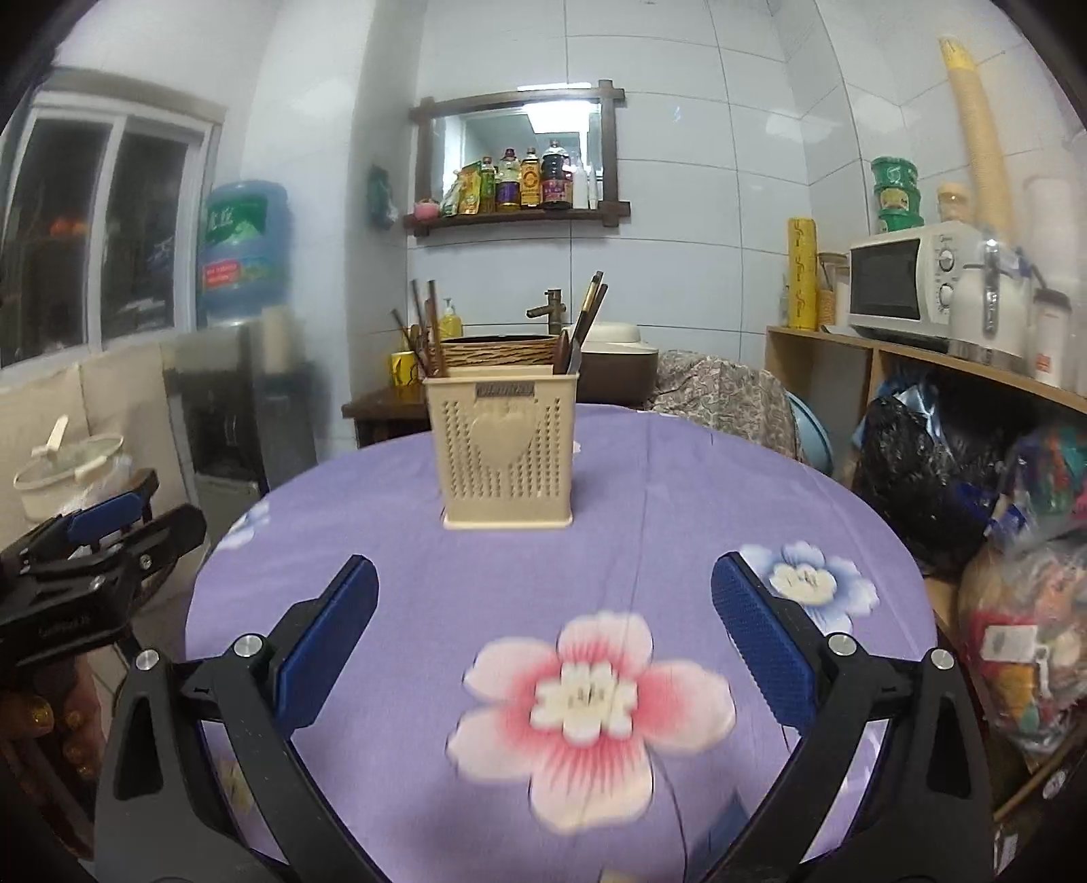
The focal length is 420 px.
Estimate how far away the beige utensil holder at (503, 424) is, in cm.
40.2
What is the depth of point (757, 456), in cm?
58.5
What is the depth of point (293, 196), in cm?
94.2
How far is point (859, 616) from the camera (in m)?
0.243
